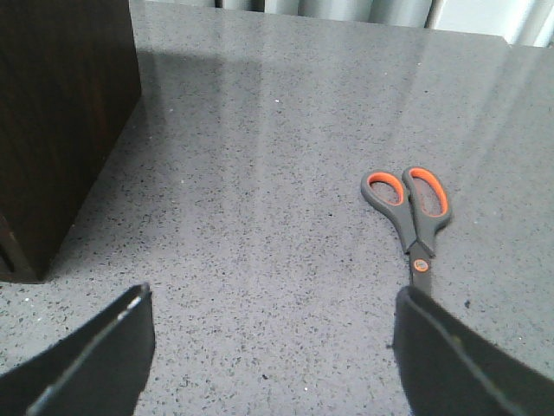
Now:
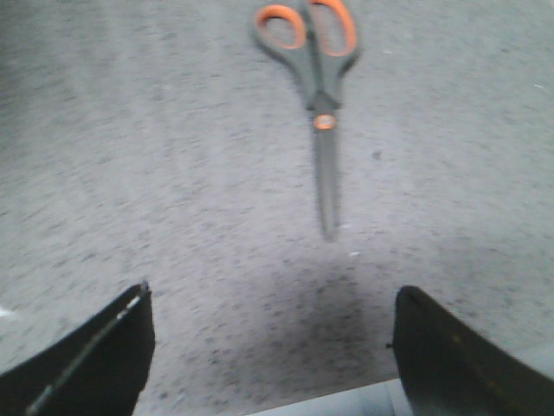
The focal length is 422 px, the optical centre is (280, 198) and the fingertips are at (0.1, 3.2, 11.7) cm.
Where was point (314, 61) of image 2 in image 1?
[412, 217]
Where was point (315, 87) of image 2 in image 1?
[413, 237]
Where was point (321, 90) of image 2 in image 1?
[418, 240]
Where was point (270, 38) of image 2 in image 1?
[376, 196]
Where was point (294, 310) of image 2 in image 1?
out of view
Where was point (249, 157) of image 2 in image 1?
[353, 281]
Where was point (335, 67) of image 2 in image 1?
[430, 225]
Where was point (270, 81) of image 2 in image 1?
[375, 227]
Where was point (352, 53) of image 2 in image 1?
[446, 217]
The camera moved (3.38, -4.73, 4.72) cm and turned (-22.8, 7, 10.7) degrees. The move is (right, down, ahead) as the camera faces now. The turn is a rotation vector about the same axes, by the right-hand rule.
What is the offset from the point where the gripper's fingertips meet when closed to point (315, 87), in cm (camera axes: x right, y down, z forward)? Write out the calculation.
Match in image 1: (413, 237)
Lens distortion: small
With the camera's turn undone = (413, 237) rotated by (22.8, -7, -10.7) degrees = (352, 45)
Parallax in y = 45 - 87 = -42 px
Pixels from centre = 45 - 198 = -153 px
Depth = (focal length * move down - pixels from centre * move ahead) / parallax = (422 * (-4.73) - (-153) * 4.72) / (-42) = (-1996.06 - (-722.16)) / (-42) = -1273.9 / (-42) = 30.3 cm
Right of the camera = (x - centre x) * depth / focal length = (315 - 280) * 30.3 / 422 = 2.5 cm
Down from the camera = (y - centre y) * depth / focal length = (87 - 198) * 30.3 / 422 = -8.0 cm
From the fingertips = (right, down, depth) - fingertips = (2.5, -8.0, 30.3) - (0.1, 3.2, 11.7) = (2.4, -11.2, 18.6) cm
Between the fingers? no
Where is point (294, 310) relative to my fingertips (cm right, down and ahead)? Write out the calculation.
Match in image 1: out of view, so can't triangulate
Depth by eye ~ 24.2 cm
Right of the camera = (x - centre x) * depth / focal length = (294 - 280) * 24.2 / 422 = 0.8 cm
Down from the camera = (y - centre y) * depth / focal length = (310 - 198) * 24.2 / 422 = 6.4 cm
From the fingertips = (right, down, depth) - fingertips = (0.8, 6.4, 24.2) - (0.1, 3.2, 11.7) = (0.7, 3.2, 12.5) cm
Between the fingers? no
